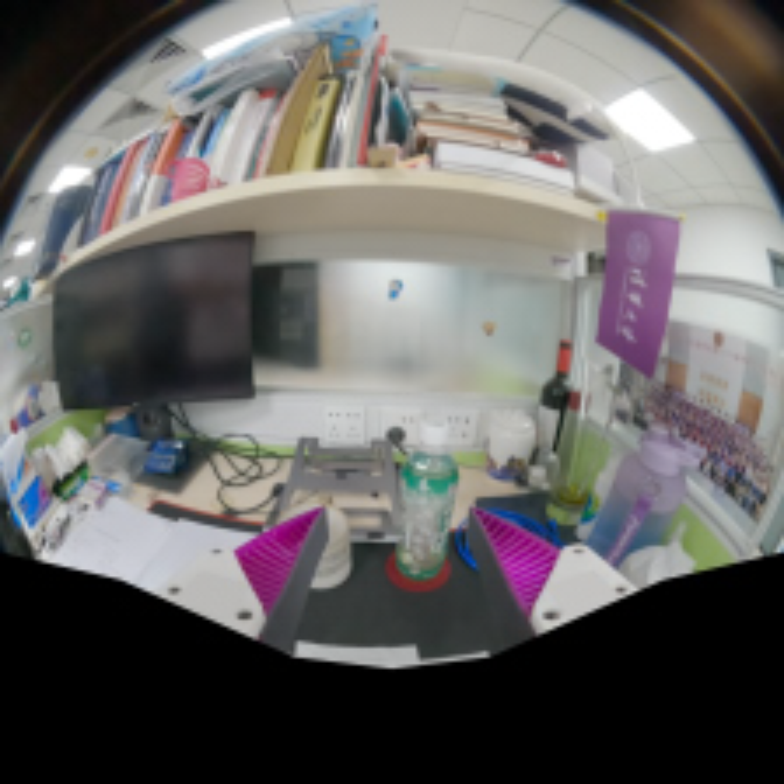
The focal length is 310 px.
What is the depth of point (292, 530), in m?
0.121
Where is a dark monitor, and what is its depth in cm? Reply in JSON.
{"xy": [162, 323], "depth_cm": 44.4}
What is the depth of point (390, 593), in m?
0.319
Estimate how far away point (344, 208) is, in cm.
37.1
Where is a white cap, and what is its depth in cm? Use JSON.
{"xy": [432, 432], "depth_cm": 28.4}
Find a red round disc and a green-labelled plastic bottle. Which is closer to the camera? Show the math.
Red round disc: at (393, 572), depth ~ 35.2 cm
Green-labelled plastic bottle: at (428, 481), depth ~ 28.0 cm
Depths: 28.0 < 35.2
Answer: green-labelled plastic bottle
